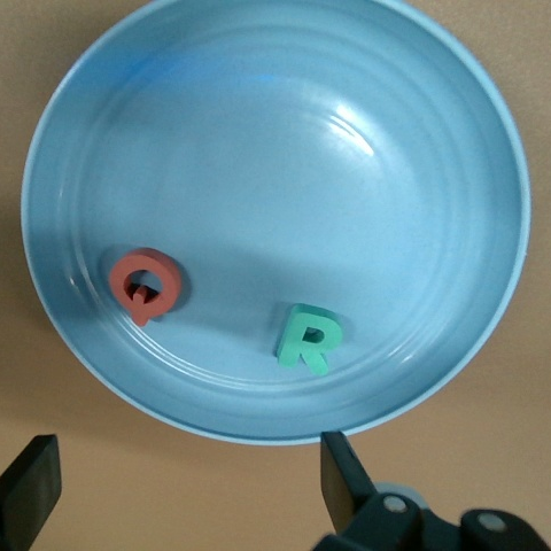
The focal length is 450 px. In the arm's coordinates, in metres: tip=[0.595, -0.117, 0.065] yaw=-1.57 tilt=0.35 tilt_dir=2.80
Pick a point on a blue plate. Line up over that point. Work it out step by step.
Blue plate: at (402, 172)
Where the gripper would land: (213, 341)
Error right in the picture ≈ 0.077 m
Error up in the picture ≈ 0.085 m
Picture right, in the arm's axes = (cos(yaw), sin(yaw)) = (cos(-1.57), sin(-1.57)) = (0.001, -1.000)
Picture up, in the arm's axes = (-sin(yaw), cos(yaw)) = (1.000, 0.001)
Move = error right × picture right + error up × picture up = 0.077 × (0.001, -1.000) + 0.085 × (1.000, 0.001) = (0.085, -0.077) m
New position = tip + move = (0.595, -0.117) + (0.085, -0.077) = (0.680, -0.194) m
Distance to move = √(0.085² + (-0.077)²) = 0.115 m
Lined up before the move (within 0.02 m)? 0.115 ≥ 0.02, so no
